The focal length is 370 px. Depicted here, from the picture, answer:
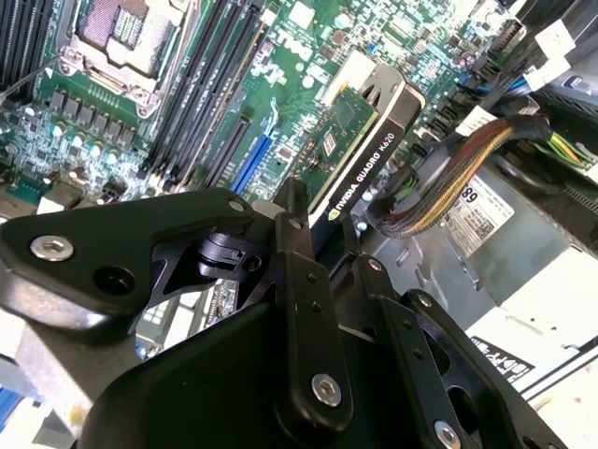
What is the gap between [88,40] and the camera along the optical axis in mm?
247

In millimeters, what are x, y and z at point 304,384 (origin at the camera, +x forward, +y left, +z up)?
(62, -1, -27)

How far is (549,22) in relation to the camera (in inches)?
9.68

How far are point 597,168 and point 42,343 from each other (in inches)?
10.76

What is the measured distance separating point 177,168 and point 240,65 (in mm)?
95

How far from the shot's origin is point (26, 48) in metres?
0.25

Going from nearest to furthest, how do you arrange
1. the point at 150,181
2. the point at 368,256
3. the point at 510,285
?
the point at 368,256, the point at 510,285, the point at 150,181

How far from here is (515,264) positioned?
0.622 feet

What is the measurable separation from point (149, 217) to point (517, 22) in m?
0.28

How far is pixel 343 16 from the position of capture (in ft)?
0.80

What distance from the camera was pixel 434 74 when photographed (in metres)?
0.26

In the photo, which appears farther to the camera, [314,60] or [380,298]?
[314,60]

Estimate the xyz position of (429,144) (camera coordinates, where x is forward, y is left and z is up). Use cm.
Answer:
(28.1, -10.0, 6.0)

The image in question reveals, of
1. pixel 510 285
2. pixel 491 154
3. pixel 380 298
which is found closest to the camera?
pixel 380 298

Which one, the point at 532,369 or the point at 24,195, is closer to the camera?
the point at 532,369

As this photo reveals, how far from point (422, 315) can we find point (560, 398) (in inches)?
39.28

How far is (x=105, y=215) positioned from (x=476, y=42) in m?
0.27

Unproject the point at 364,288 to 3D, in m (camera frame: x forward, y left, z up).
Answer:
(0.111, -0.020, -0.019)

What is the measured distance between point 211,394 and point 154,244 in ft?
0.12

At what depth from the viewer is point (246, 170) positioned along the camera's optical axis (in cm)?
29.8

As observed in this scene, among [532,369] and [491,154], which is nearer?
[532,369]

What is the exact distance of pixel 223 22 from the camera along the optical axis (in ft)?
0.80

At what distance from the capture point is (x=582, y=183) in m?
0.24
